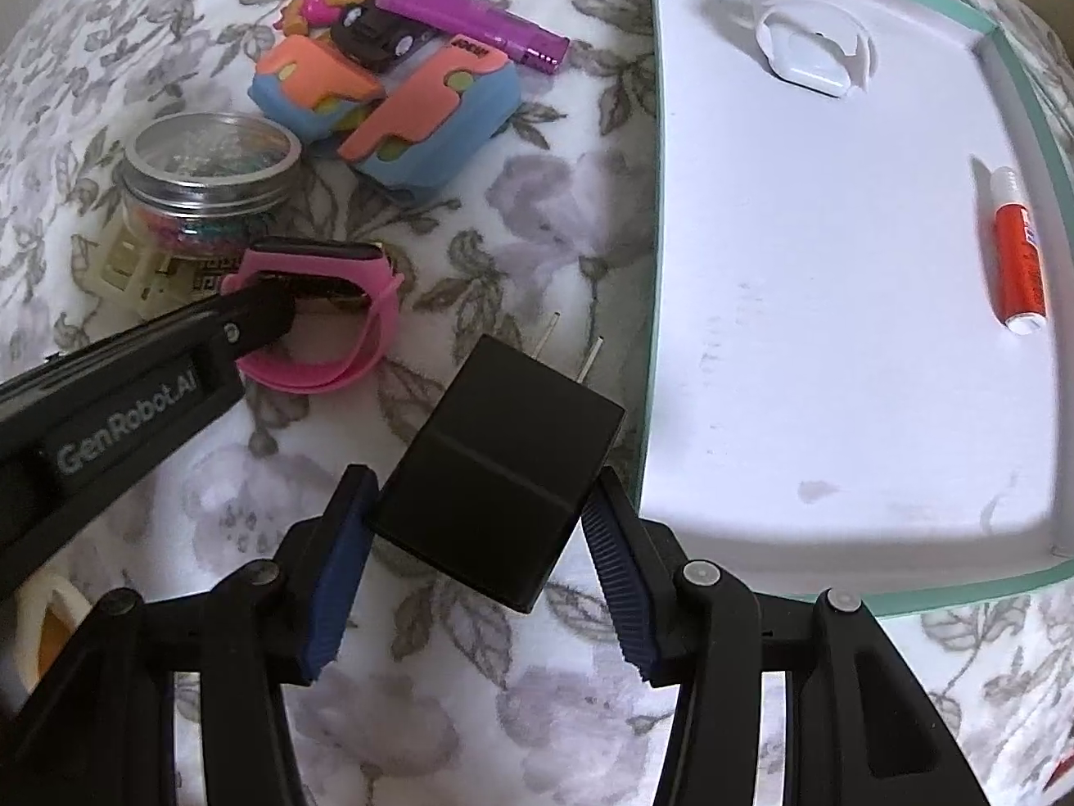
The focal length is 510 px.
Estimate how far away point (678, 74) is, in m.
0.169
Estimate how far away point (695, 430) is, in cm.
14.0
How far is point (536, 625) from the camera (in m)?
0.138
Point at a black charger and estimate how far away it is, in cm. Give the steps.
Pixel: (485, 496)
Endpoints: (444, 572), (554, 369)
Apparent span = √((554 - 444)² + (572 - 369)²) = 231 px
True span ≈ 5.0 cm
Distance = focal length × true span / apparent span = 510 × 5.0 / 231 = 11.0 cm
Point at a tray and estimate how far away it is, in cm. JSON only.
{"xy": [849, 423], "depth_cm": 13.0}
